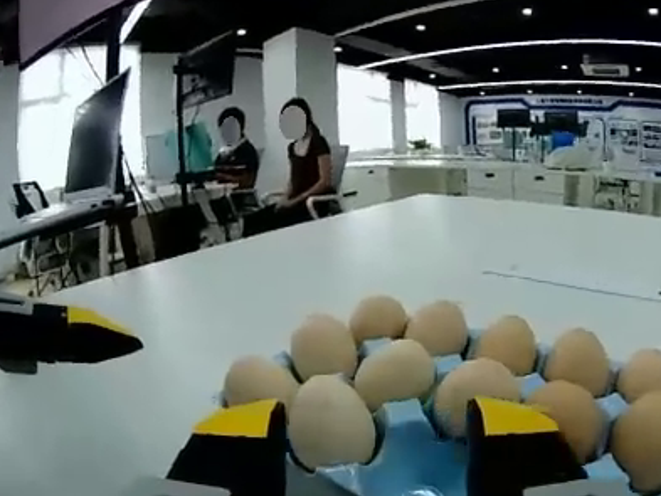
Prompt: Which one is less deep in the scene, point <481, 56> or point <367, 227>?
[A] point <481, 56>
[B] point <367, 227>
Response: B

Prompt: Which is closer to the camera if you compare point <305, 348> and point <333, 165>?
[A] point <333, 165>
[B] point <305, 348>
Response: B

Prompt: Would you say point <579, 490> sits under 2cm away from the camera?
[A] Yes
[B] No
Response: B

